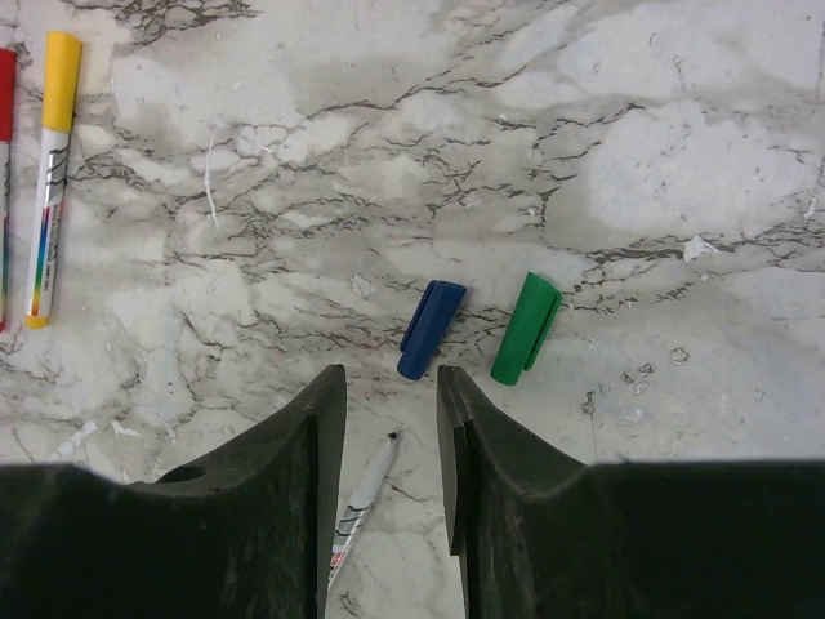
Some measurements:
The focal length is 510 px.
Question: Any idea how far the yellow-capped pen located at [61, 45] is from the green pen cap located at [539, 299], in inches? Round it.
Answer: I get 9 in.

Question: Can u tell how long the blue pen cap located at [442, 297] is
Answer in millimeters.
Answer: Best guess, 41 mm.

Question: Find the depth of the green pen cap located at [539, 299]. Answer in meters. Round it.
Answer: Close to 0.18 m.

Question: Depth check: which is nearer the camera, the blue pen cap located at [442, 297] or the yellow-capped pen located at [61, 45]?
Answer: That's the blue pen cap.

